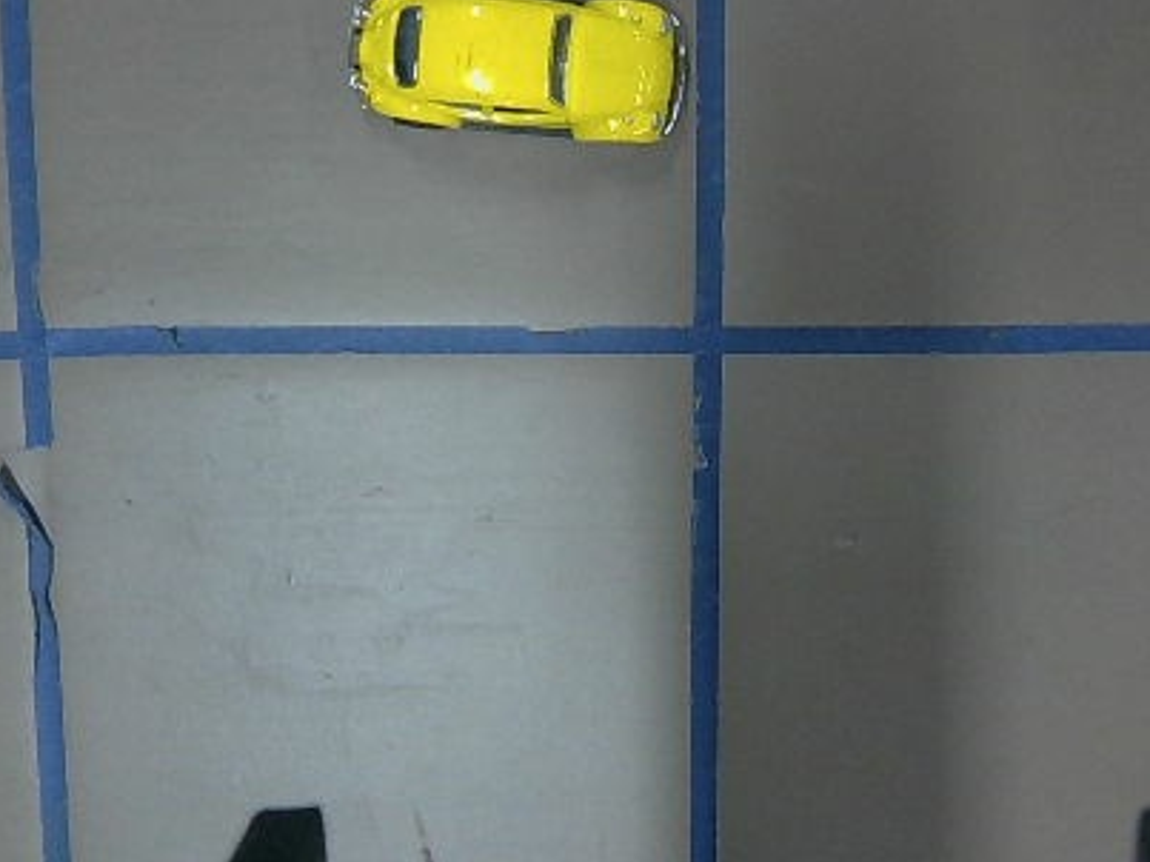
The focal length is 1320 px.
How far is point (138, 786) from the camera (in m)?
0.49
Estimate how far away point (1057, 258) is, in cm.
47.2
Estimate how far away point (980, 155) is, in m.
0.47
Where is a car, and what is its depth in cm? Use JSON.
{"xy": [449, 55], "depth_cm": 42.8}
